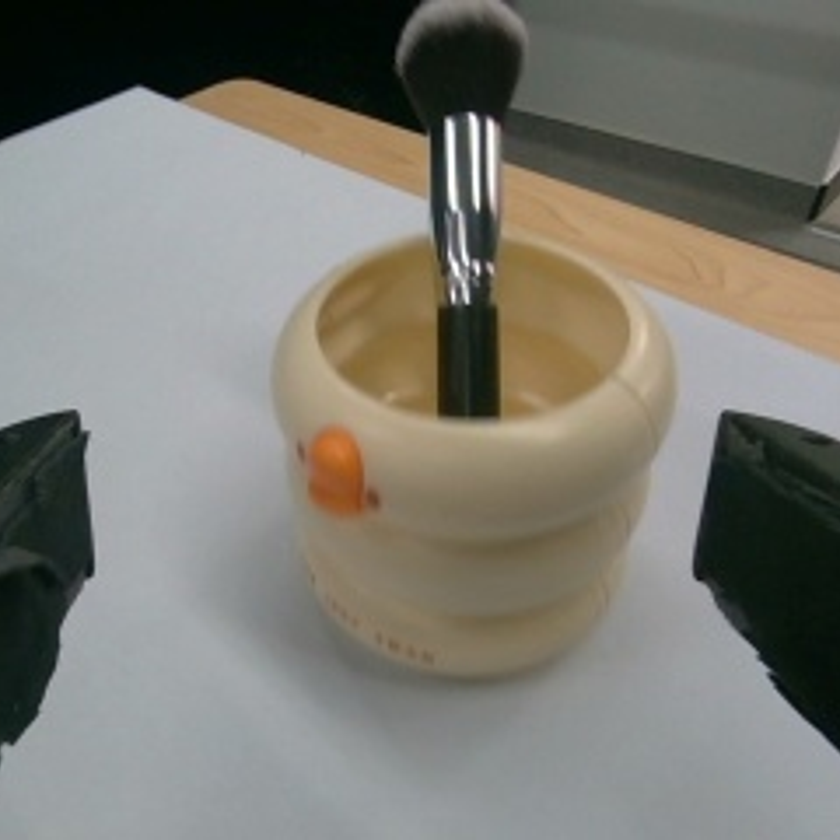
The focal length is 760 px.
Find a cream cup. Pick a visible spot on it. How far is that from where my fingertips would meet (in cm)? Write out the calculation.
Where the fingertips would meet: at (380, 463), depth ≈ 11.2 cm
Cream cup: at (474, 474), depth ≈ 16.7 cm
Ahead = object depth - fingertip depth = 16.7 - 11.2 = 5.5 cm
Right of the fingertips ≈ 2.5 cm
Down from the fingertips ≈ 0.6 cm
Distance = sqrt(ahead^2 + right^2 + down^2) = sqrt(5.5^2 + 2.5^2 + 0.6^2) = 6.1 cm
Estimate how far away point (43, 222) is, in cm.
45.7
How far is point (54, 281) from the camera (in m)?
0.41
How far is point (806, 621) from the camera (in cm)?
7.8
